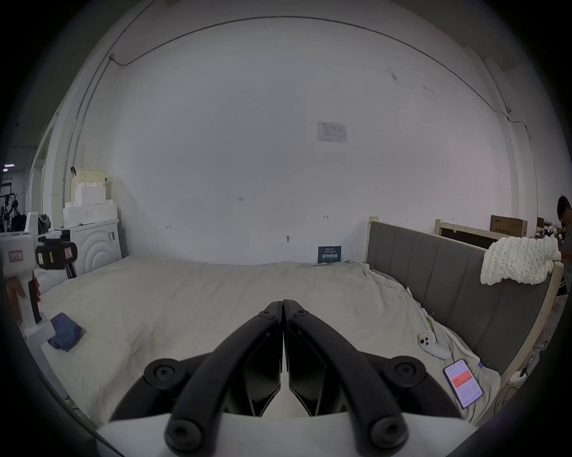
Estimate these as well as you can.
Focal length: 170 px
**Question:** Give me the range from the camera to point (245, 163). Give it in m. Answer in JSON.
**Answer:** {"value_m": 1.119}

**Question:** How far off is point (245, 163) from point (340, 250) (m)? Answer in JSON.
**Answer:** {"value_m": 0.934}

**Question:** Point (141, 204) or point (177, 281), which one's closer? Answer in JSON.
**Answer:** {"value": "point (177, 281)"}

